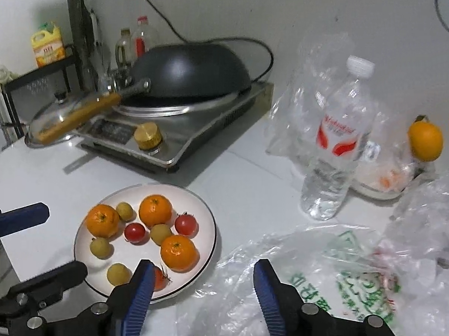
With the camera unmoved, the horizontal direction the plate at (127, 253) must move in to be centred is right.
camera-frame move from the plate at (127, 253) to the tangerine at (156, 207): 38 mm right, 57 mm up and 5 mm forward
